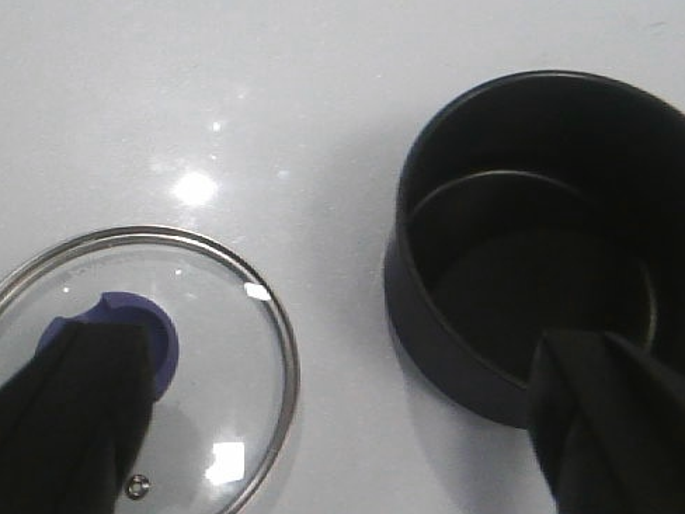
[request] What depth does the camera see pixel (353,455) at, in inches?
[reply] 13.8 inches.
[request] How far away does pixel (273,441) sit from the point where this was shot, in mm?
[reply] 346 millimetres.
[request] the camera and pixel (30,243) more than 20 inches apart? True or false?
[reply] False.
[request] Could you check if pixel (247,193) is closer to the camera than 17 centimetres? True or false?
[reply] False.
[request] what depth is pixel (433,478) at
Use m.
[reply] 0.350 metres.
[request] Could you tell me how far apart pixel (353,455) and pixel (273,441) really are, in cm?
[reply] 4.1 centimetres.
